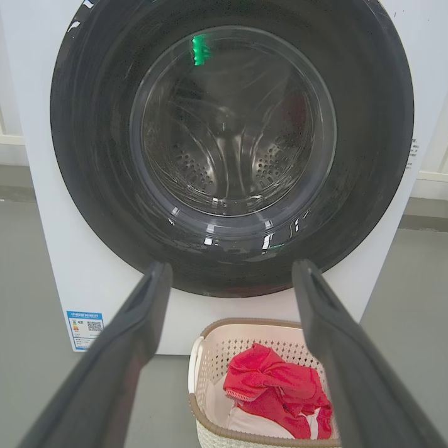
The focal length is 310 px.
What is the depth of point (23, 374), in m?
0.585
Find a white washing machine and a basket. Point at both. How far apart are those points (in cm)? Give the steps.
White washing machine: at (229, 117), depth ≈ 45.2 cm
Basket: at (229, 337), depth ≈ 58.6 cm
Offset in the image plane ≈ 37.5 cm
Depth offset = 58.6 - 45.2 = 13.4 cm
Distance = √(offset in the image plane² + depth offset²) = √(37.5² + 13.4²) = 39.8 cm
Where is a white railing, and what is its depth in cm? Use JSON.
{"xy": [11, 139], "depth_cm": 120.3}
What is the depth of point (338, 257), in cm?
47.8
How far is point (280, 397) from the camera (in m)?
0.456
